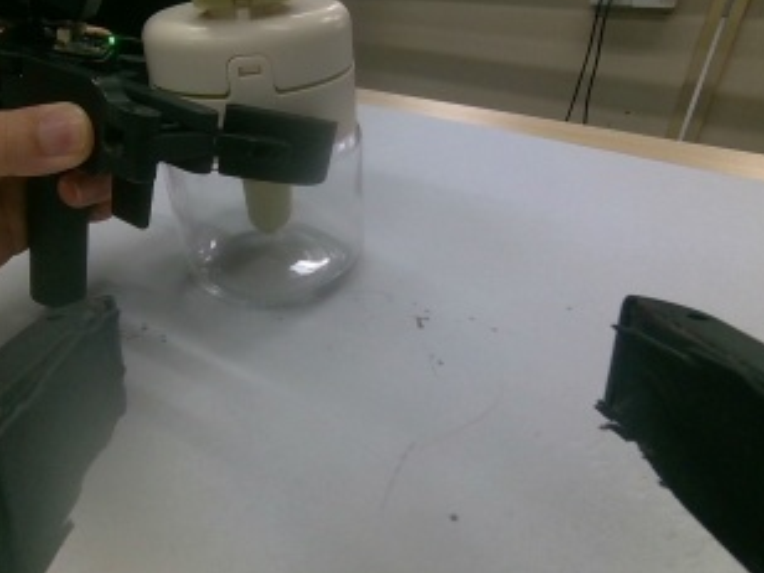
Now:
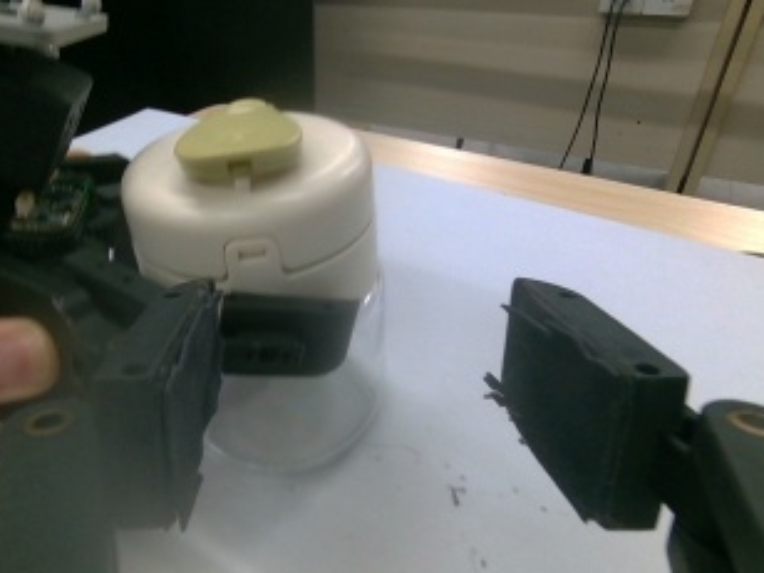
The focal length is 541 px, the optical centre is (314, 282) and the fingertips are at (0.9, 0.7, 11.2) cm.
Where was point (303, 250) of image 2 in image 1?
[292, 73]
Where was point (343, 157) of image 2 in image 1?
[325, 10]
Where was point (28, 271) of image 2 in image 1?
[71, 66]
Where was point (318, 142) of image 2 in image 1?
out of view
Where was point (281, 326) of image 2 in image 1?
[272, 131]
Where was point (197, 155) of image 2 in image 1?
out of view
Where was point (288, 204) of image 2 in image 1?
[280, 33]
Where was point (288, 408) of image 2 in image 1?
[272, 254]
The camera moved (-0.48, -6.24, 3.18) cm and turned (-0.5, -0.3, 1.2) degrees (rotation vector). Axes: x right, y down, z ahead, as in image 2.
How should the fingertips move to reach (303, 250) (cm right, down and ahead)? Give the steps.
In image 1: (292, 73)
Lens distortion: small
Corrected for the turn = (292, 73) rotated by (0.5, 0.3, -1.2) degrees = (290, 68)
Shift in y = 68 - 250 = -182 px
Pixels from centre = 68 - 282 = -214 px
Depth = (focal length * move down - pixels from centre * move ahead) / shift = (541 * (-6.24) - (-214) * 3.18) / (-182) = (-3375.84 - (-680.52)) / (-182) = -2695.32 / (-182) = 14.8 cm
Right of the camera = (x - centre x) * depth / focal length = (303 - 314) * 14.8 / 541 = -0.3 cm
Down from the camera = (y - centre y) * depth / focal length = (250 - 282) * 14.8 / 541 = -0.9 cm
From the fingertips = (right, down, depth) - fingertips = (-0.3, -0.9, 14.8) - (0.9, 0.7, 11.2) = (-1.2, -1.6, 3.6) cm
Would closing now pinch that exact spot? no
